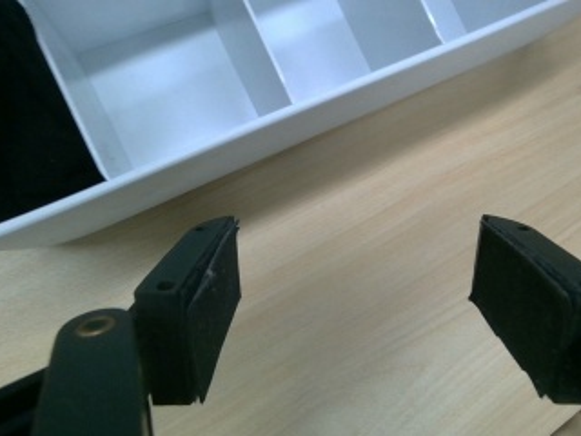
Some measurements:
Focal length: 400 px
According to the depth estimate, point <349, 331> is 18.4cm from the camera.
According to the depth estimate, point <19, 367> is 16.3cm from the camera.
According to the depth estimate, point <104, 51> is 17.4cm from the camera.
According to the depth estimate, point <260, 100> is 16.7cm from the camera.
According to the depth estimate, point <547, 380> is 6.9cm from the camera.
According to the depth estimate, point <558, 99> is 21.5cm from the camera.
